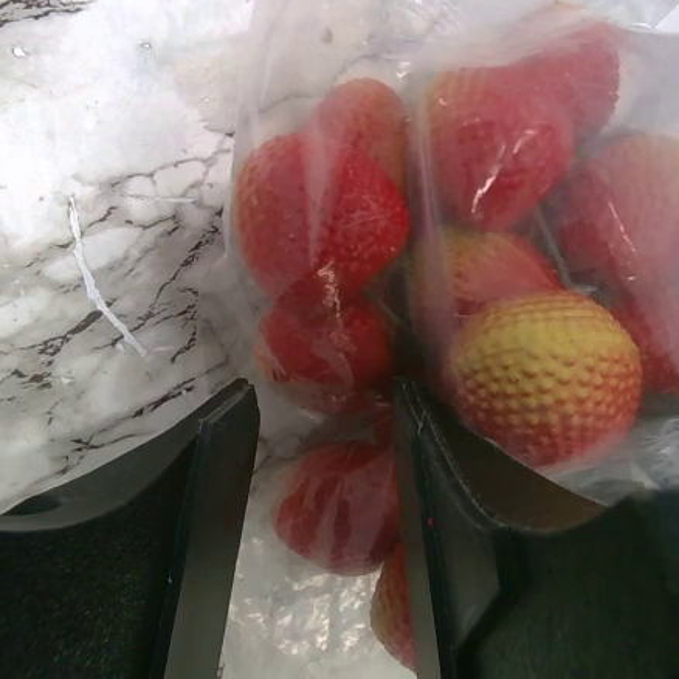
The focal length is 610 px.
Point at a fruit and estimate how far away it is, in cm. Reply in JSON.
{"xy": [541, 369], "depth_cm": 12.2}
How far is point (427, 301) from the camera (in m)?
0.140
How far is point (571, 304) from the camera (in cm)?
13.1
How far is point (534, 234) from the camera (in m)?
0.146
